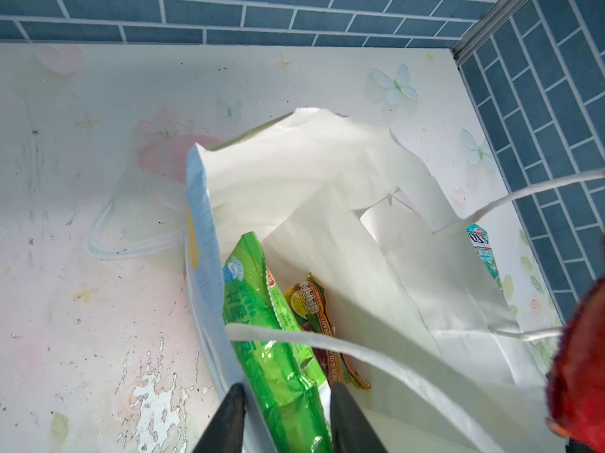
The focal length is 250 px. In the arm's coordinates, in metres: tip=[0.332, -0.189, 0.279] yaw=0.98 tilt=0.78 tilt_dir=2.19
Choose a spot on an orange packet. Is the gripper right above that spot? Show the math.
Orange packet: at (309, 302)
Spot straight below the gripper: (222, 332)
Error right in the picture ≈ 0.099 m
Error up in the picture ≈ 0.035 m
Picture right, in the arm's axes = (cos(yaw), sin(yaw)) = (cos(0.98), sin(0.98)) = (0.557, 0.830)
Picture up, in the arm's axes = (-sin(yaw), cos(yaw)) = (-0.830, 0.557)
Move = error right · picture right + error up · picture up = 0.099 · (0.557, 0.830) + 0.035 · (-0.830, 0.557) = (0.026, 0.102) m
Goal = tip + move = (0.332, -0.189) + (0.026, 0.102) = (0.358, -0.087) m
Length of the move = √(0.026² + 0.102²) = 0.105 m
Lined up (within 0.02 m)? 0.105 ≥ 0.02, so no
